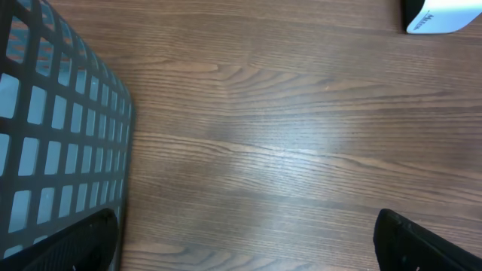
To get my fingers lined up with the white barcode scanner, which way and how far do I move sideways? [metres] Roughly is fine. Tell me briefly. Something like 0.28 meters right.
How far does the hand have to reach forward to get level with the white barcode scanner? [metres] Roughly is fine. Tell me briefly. I'd say 0.32 meters.
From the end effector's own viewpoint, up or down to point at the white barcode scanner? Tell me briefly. Up from the camera's view.
